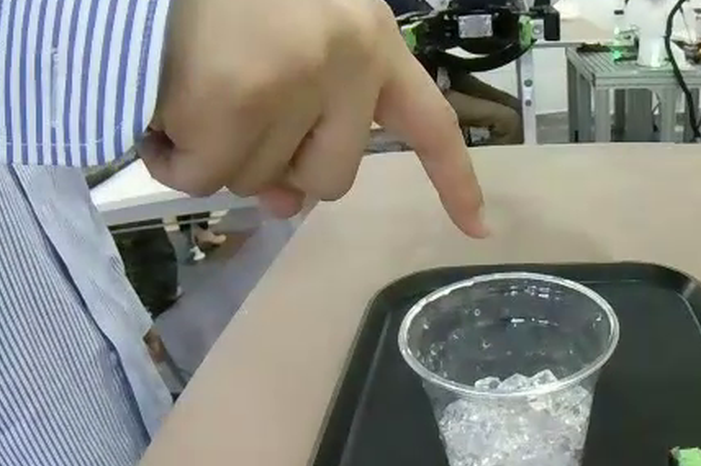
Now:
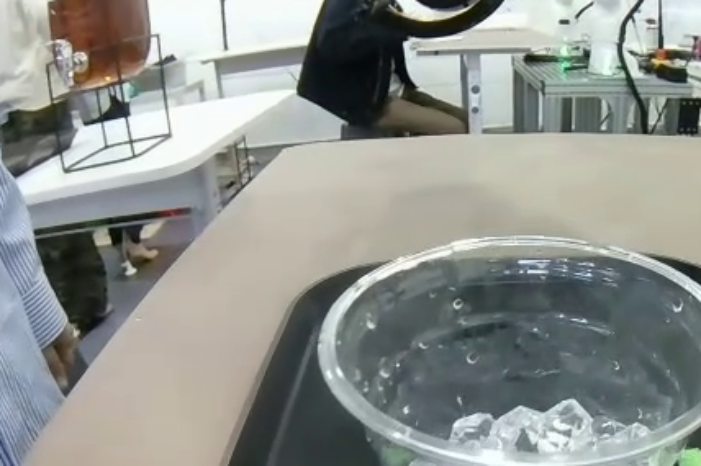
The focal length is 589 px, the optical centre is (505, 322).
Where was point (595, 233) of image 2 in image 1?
[614, 239]
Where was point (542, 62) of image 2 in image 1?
[595, 53]
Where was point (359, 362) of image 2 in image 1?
[419, 346]
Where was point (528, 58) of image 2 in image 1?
[580, 48]
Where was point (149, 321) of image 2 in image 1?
[258, 313]
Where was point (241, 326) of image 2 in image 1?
[331, 317]
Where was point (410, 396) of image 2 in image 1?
[448, 366]
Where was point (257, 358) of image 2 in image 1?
[346, 342]
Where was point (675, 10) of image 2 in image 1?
out of view
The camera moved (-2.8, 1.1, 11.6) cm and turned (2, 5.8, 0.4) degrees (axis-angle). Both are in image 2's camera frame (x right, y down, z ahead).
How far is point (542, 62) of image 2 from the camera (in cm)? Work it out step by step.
Same point in image 1: (595, 53)
Lens distortion: too large to triangulate
Depth ≈ 249.3 cm
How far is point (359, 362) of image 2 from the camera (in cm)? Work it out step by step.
Same point in image 1: (419, 346)
Lens distortion: small
Corrected for the turn = (419, 346) rotated by (-2, -5.8, -0.4) degrees = (357, 368)
Shift in y = 368 - 362 = 6 px, too small to triangulate
Depth ≈ 13.1 cm
